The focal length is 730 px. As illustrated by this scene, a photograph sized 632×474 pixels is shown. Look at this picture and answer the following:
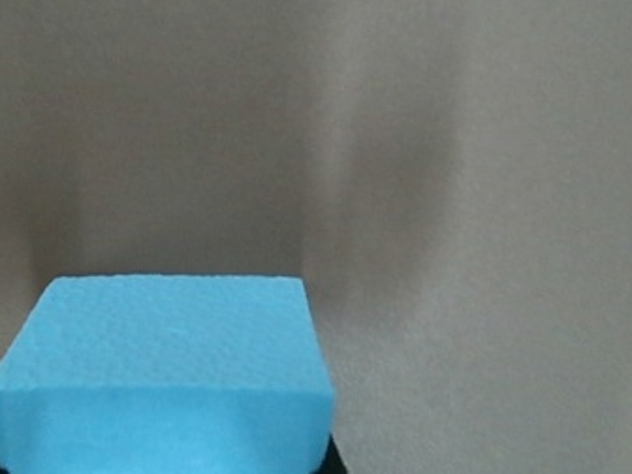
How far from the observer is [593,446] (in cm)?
19.6

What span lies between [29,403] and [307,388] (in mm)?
46

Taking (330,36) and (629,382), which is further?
(629,382)

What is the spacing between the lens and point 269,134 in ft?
0.557

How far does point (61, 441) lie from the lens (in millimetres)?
120

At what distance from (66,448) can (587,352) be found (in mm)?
127

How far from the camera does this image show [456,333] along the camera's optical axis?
7.30 inches

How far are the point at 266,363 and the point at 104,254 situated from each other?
63mm

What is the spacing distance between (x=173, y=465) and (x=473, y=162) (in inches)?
3.81

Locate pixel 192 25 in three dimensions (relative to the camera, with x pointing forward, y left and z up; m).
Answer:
(0.162, 0.028, 0.048)

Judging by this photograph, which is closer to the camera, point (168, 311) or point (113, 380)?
point (113, 380)

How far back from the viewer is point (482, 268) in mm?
182

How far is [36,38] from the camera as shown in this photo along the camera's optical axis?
160 millimetres

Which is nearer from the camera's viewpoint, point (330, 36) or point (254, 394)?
point (254, 394)

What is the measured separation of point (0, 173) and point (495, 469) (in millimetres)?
144

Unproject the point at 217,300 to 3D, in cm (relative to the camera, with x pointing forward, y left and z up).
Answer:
(15.8, 2.2, -1.4)

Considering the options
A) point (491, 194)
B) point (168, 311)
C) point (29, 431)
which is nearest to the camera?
point (29, 431)

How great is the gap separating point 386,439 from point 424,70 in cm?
9.2

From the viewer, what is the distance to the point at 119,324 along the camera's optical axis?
5.58 inches

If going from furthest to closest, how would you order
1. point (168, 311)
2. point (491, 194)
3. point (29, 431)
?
point (491, 194) → point (168, 311) → point (29, 431)

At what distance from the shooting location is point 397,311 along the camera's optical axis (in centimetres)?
18.3

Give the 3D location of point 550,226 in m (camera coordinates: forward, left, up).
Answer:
(0.180, -0.054, 0.003)

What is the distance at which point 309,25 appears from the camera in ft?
0.538
